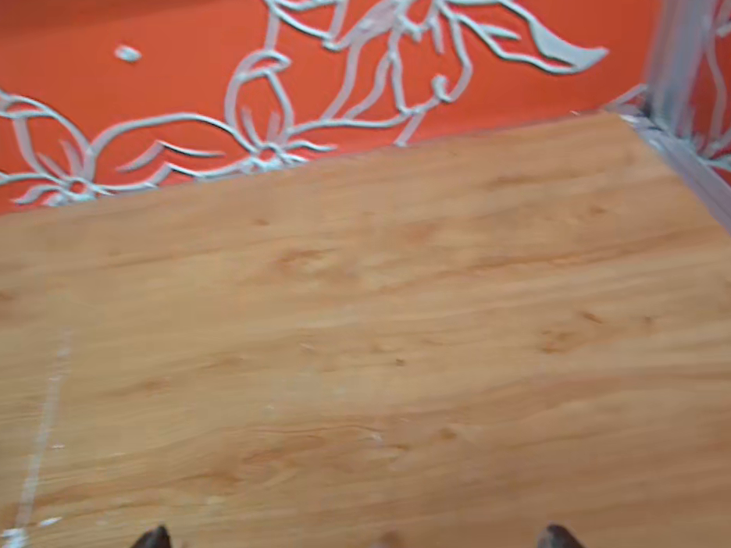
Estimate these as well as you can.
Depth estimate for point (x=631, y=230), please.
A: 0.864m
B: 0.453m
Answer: B
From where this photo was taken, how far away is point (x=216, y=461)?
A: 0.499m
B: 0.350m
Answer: B
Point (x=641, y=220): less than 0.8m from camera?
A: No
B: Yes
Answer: B
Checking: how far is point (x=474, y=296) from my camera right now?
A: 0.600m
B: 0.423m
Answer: B
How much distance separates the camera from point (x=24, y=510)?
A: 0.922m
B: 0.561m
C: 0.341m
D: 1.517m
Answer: C
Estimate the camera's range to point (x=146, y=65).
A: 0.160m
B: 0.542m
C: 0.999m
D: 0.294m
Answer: B
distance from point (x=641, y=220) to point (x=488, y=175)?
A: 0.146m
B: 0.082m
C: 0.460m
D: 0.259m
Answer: A
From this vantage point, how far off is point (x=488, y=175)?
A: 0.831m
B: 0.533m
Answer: B
